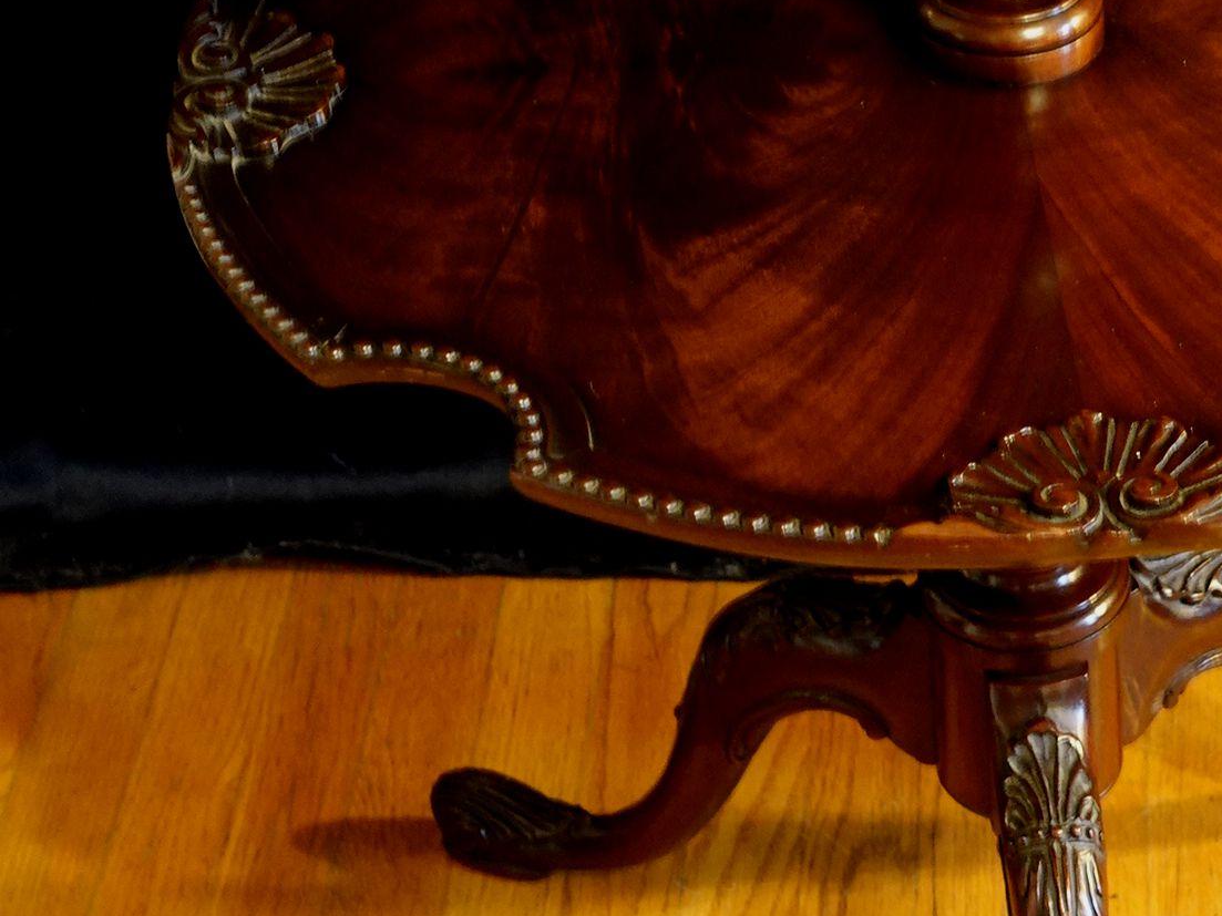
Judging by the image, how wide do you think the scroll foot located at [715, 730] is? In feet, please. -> 0.2 feet.
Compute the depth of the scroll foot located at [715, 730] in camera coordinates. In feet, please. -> 6.6 feet.
